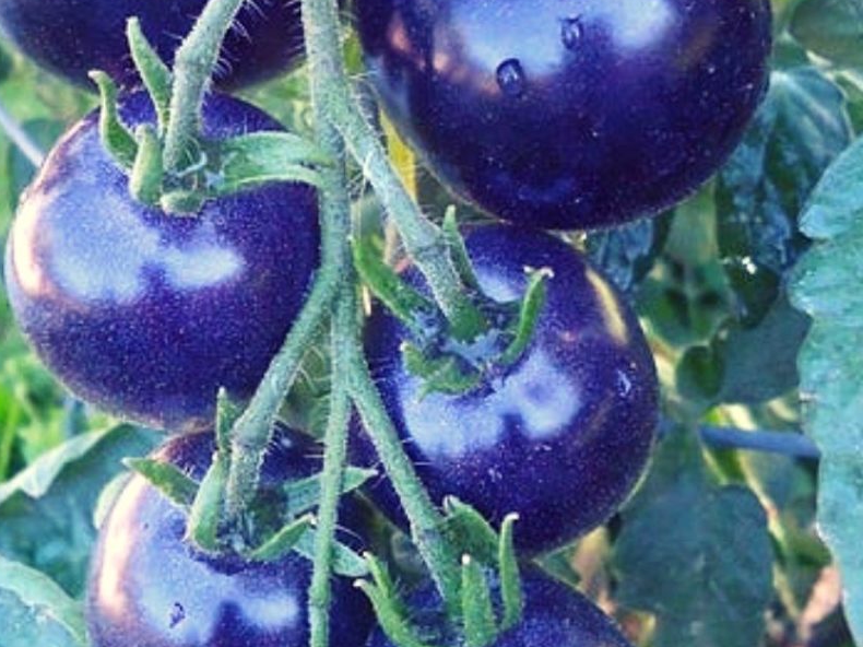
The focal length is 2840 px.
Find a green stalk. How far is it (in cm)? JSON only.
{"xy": [275, 388], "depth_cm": 28.5}
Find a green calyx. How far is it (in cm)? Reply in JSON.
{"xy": [203, 156], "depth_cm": 28.2}
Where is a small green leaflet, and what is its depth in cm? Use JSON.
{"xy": [695, 560], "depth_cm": 43.1}
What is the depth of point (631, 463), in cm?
30.4
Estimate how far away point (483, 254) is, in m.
0.299
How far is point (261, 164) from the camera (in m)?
0.280
